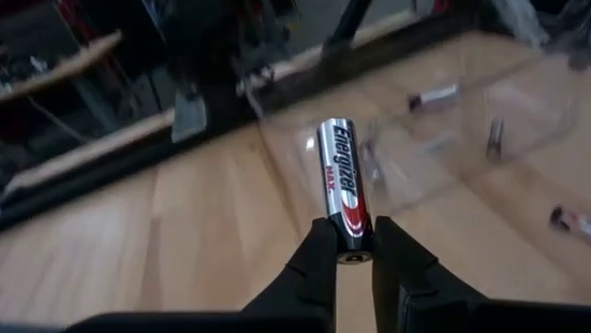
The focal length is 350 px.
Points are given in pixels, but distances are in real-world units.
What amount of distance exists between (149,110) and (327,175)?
138.64 inches

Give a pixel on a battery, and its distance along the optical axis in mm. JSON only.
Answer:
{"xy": [345, 190], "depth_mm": 105}

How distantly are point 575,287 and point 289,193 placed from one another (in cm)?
21.9

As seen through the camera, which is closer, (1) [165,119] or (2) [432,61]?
(2) [432,61]

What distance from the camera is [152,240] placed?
0.34 metres

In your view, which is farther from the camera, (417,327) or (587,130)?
(587,130)

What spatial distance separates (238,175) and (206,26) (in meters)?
0.17

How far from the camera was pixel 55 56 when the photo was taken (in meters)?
2.23

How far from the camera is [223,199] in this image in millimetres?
356

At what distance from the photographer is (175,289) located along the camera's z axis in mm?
279

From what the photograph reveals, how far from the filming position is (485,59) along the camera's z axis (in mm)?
402

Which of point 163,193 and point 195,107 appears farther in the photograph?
point 195,107

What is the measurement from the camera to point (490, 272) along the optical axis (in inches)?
7.95

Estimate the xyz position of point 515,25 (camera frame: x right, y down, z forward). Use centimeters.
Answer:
(26.5, -17.0, 41.1)

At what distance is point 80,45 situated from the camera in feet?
8.65

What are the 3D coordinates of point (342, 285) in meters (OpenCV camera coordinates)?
(0.032, 0.079, 0.230)

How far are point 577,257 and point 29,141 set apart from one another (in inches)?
144.46

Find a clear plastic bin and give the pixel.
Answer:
[520, 107]

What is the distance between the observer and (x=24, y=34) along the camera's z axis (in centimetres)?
254.2
